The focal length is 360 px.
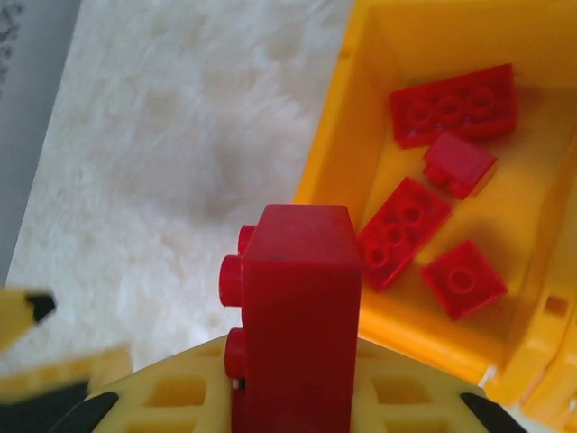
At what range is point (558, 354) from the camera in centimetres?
12.3

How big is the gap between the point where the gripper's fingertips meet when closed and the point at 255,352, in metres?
0.039

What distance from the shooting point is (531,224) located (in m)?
0.192

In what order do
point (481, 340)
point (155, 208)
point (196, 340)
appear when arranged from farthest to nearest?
point (155, 208) → point (196, 340) → point (481, 340)

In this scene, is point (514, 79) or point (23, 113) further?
point (23, 113)

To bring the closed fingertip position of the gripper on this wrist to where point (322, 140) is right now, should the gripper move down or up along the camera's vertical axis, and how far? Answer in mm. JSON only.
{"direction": "up", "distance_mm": 75}

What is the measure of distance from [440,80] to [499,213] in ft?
0.274

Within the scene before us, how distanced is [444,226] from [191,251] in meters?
0.212

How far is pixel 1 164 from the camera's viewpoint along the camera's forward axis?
0.493 meters

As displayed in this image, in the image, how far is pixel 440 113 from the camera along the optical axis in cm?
20.3

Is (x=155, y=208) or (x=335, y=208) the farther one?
(x=155, y=208)

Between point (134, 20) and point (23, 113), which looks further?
point (23, 113)

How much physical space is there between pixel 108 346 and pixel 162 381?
356mm

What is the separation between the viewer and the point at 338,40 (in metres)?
0.268

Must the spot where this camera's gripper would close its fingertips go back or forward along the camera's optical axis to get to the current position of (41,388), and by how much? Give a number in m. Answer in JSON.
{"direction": "forward", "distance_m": 0.038}

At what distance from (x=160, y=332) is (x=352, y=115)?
10.41 inches

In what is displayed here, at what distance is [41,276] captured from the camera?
447 millimetres

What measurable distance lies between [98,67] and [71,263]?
24.2 cm

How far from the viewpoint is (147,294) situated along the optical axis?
34.4cm

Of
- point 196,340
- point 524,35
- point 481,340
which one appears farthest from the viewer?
point 196,340

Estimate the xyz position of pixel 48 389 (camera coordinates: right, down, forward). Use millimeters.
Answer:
(-90, 63, 132)

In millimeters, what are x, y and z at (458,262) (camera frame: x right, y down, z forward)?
(92, 23, 192)

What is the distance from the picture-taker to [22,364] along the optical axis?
0.444 metres

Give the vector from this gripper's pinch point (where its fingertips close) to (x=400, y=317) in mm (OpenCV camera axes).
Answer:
(59, 16, 94)

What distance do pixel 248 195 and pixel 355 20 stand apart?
15.9 cm

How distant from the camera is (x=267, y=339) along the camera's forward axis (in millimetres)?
56

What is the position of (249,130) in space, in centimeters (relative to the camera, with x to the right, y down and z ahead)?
(-3.4, -7.7, 30.2)
